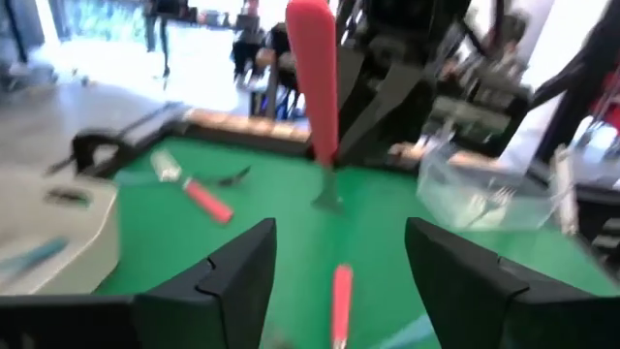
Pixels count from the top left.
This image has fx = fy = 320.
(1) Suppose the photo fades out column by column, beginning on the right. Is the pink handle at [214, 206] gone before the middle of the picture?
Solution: no
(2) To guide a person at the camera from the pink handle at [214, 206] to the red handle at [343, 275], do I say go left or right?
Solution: right
